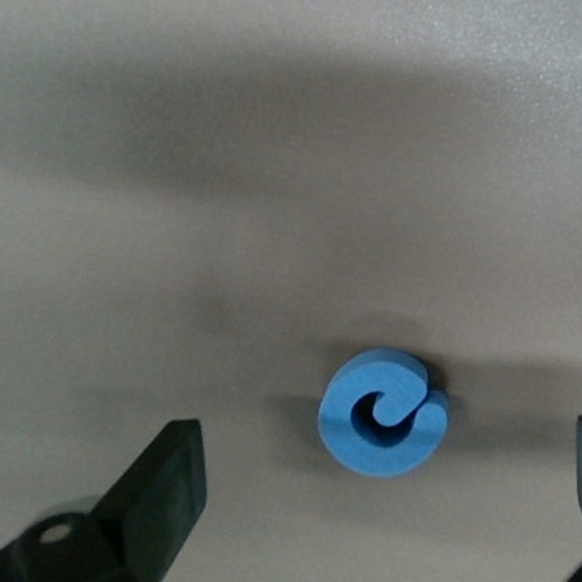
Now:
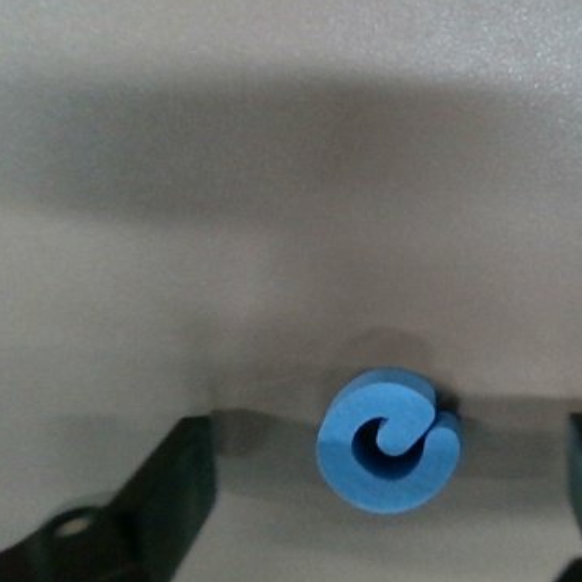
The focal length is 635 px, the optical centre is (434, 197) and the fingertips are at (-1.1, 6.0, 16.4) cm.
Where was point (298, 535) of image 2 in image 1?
[295, 493]
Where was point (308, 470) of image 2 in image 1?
[309, 435]
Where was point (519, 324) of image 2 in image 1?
[506, 314]
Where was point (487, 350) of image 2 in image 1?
[477, 336]
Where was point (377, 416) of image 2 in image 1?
[375, 390]
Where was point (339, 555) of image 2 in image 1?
[331, 511]
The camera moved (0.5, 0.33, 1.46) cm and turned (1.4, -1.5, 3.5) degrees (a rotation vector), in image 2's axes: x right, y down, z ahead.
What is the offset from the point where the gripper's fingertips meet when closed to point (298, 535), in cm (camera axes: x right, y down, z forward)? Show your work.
Match in image 1: (295, 493)
Lens distortion: small
Corrected for the turn = (295, 493) rotated by (-1.4, 1.5, -3.5) degrees = (330, 518)
Parallax in x = 330 - 298 = 32 px
Pixels from centre = 330 - 434 = -104 px
Depth = (focal length × move right - pixels from centre × move ahead) / parallax = (635 × 0.5 - (-104) × 1.46) / 32 = (317.5 - (-151.84)) / 32 = 469.34 / 32 = 14.7 cm
Right of the camera = (x - centre x) × depth / focal length = (298 - 434) × 14.7 / 635 = -3.1 cm
Down from the camera = (y - centre y) × depth / focal length = (535 - 197) × 14.7 / 635 = 7.8 cm
Offset = (right, down, depth) - fingertips = (-3.1, 7.8, 14.7) - (-1.1, 6.0, 16.4) = (-2.0, 1.8, -1.7) cm
Between the fingers? maybe
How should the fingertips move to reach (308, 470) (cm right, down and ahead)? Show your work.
Match in image 1: (309, 435)
Lens distortion: small
Corrected for the turn = (309, 435) rotated by (-1.4, 1.5, -3.5) degrees = (340, 458)
Parallax in x = 340 - 308 = 32 px
Pixels from centre = 340 - 434 = -94 px
Depth = (focal length × move right - pixels from centre × move ahead) / parallax = (635 × 0.5 - (-94) × 1.46) / 32 = (317.5 - (-137.24)) / 32 = 454.74 / 32 = 14.2 cm
Right of the camera = (x - centre x) × depth / focal length = (308 - 434) × 14.2 / 635 = -2.8 cm
Down from the camera = (y - centre y) × depth / focal length = (470 - 197) × 14.2 / 635 = 6.1 cm
Offset = (right, down, depth) - fingertips = (-2.8, 6.1, 14.2) - (-1.1, 6.0, 16.4) = (-1.7, 0.1, -2.2) cm
Between the fingers? yes
